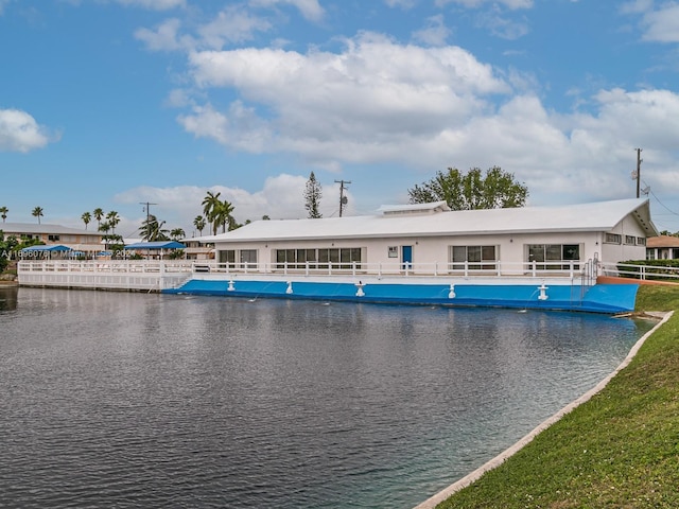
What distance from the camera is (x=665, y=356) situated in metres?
11.4

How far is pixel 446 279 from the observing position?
112 ft

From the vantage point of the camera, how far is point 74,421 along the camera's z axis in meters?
10.4

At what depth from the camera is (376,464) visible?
830cm

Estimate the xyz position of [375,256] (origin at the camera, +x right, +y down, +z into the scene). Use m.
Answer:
(2.35, 0.11, 39.91)

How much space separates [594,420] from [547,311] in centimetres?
2101

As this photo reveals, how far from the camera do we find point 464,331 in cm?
2175

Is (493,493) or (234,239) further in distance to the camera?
(234,239)

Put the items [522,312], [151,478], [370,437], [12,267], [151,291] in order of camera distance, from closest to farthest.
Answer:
[151,478], [370,437], [522,312], [151,291], [12,267]

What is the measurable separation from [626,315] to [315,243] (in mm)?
21999

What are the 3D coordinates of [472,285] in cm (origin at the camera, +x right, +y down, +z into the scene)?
(713, 168, 3238)

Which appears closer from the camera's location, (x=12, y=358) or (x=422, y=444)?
(x=422, y=444)

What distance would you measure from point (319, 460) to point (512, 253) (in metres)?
28.4

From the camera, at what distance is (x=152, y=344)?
63.6ft

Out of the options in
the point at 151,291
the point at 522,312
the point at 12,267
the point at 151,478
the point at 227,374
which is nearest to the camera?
the point at 151,478

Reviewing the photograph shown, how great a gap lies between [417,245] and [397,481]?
30.9m

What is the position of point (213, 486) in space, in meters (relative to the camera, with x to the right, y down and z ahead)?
(-1.61, 2.96, 7.72)

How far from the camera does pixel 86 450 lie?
8961 millimetres

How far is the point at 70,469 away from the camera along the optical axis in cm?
824

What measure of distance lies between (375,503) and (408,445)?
74.4 inches

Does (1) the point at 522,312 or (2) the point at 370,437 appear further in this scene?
(1) the point at 522,312

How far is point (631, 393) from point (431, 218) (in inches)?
1270

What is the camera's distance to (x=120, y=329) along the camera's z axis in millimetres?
23375
